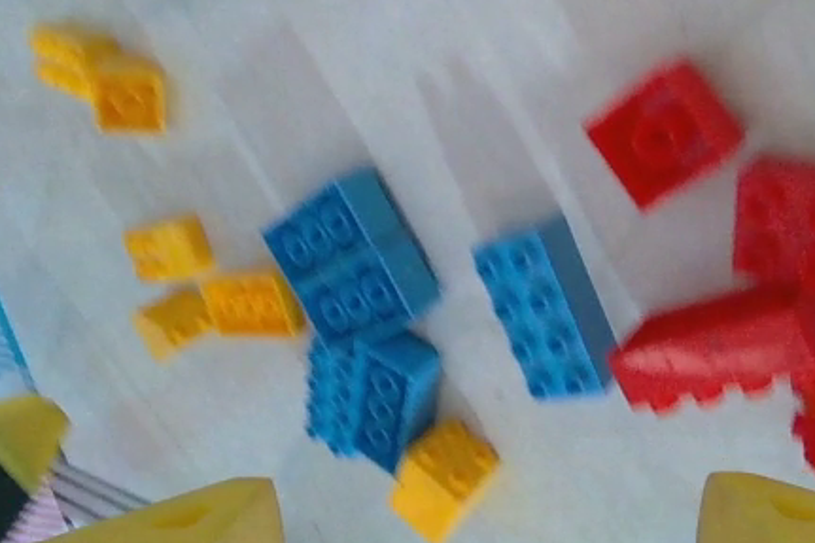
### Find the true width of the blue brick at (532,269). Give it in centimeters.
3

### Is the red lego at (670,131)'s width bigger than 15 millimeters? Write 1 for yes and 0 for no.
1

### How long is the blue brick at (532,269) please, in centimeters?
6

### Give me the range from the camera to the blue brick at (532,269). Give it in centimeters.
25

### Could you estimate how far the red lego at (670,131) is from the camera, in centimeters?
21

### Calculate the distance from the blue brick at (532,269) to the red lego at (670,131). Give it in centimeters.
7

